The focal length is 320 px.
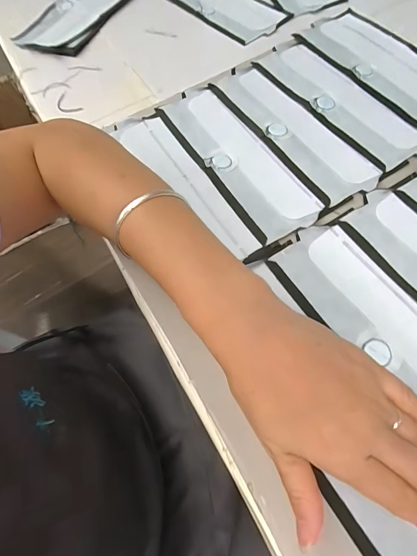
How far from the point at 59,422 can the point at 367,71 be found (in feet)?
1.632

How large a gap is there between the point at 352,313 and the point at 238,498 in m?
0.301

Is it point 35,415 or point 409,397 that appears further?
point 35,415

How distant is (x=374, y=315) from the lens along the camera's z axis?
258 mm

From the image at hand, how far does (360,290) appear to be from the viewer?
269mm

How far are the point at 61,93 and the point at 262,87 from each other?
29.2cm

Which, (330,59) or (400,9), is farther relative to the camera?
(400,9)

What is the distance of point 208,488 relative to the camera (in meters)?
0.415

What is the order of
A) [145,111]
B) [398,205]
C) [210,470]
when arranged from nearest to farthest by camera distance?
[398,205], [145,111], [210,470]

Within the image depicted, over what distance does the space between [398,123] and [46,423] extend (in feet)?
1.468

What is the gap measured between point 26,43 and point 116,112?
23.0 centimetres

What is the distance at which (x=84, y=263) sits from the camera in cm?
50.9

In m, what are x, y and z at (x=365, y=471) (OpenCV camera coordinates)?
(0.086, 0.104, 0.168)

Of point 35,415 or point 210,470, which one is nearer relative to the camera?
point 35,415

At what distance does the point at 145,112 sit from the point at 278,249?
0.244 metres

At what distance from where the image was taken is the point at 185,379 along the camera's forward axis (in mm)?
280

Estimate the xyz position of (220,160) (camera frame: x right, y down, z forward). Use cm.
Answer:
(1.4, -12.9, 34.4)

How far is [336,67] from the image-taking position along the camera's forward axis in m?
0.384

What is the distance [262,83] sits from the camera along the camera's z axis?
1.257 ft

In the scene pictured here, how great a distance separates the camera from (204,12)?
519 millimetres

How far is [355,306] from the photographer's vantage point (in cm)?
26.4

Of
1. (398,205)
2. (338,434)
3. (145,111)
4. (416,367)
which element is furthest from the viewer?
(145,111)

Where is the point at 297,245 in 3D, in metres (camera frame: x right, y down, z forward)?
(0.085, -0.031, 0.294)
